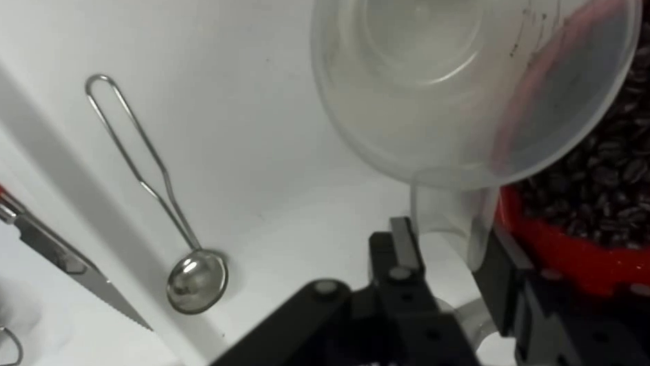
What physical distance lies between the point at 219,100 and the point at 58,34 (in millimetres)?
77

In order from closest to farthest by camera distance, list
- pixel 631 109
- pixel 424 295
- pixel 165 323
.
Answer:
pixel 424 295, pixel 631 109, pixel 165 323

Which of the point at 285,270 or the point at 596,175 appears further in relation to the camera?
the point at 285,270

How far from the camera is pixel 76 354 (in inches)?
13.13

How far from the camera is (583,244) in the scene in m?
0.246

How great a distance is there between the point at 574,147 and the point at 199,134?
0.181 metres

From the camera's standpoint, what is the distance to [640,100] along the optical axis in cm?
21.6

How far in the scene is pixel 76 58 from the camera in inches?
9.67

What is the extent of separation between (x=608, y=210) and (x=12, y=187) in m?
0.309

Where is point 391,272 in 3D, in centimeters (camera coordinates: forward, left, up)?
(12.9, -1.7, -2.3)

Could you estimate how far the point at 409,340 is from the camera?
0.096 meters

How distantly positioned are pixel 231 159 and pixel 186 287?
0.077m

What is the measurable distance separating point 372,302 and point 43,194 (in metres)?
0.194

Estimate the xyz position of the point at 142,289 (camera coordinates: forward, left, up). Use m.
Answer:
(0.274, 0.097, -0.057)

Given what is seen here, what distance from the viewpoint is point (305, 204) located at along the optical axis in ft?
0.893

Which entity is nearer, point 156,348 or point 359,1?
point 359,1

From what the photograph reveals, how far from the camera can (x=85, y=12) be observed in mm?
236

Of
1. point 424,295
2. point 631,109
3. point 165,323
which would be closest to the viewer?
point 424,295

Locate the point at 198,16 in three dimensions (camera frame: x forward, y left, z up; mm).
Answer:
(234, 57, 75)

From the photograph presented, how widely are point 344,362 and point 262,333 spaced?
26 mm

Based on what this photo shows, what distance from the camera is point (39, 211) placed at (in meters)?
0.287

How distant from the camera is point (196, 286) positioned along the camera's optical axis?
27.8 cm

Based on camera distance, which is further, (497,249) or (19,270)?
(19,270)
